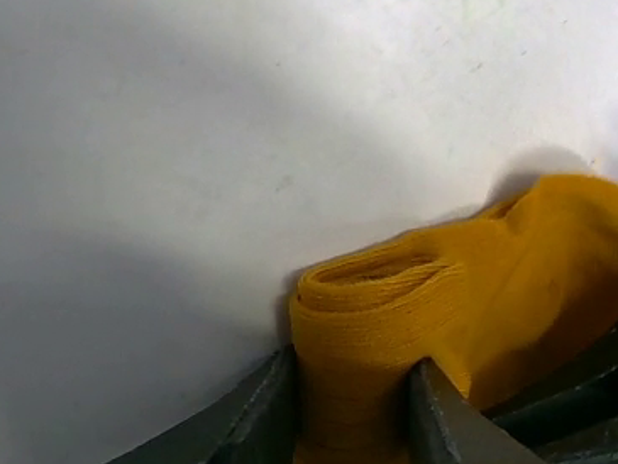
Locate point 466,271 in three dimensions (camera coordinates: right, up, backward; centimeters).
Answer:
(4.0, -1.0, -16.4)

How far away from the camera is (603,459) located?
0.468ft

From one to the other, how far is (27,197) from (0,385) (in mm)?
32

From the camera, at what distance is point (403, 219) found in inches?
6.41

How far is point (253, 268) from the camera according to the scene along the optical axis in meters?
0.14

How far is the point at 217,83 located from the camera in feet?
0.40

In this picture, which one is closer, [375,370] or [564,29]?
[375,370]

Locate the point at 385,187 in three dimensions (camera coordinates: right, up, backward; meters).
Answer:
(0.018, 0.010, -0.156)

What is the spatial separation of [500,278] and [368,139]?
0.191 feet

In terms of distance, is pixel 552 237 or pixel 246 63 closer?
pixel 246 63

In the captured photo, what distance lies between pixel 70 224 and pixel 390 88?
0.07m

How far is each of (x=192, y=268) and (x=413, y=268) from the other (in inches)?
2.08

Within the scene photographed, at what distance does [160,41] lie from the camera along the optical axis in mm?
113

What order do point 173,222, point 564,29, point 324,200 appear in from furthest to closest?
point 564,29 > point 324,200 > point 173,222

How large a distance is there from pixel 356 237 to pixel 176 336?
47mm

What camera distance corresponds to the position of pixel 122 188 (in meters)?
0.12

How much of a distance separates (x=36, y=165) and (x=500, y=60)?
0.12 m

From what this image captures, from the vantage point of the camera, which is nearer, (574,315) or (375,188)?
(375,188)

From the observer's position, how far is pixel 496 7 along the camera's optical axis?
0.16m

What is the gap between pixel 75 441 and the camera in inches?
4.86

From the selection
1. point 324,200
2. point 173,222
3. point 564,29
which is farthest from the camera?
point 564,29

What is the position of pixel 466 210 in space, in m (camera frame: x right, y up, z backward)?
(0.043, 0.006, -0.178)

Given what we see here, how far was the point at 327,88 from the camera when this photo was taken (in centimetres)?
13.7
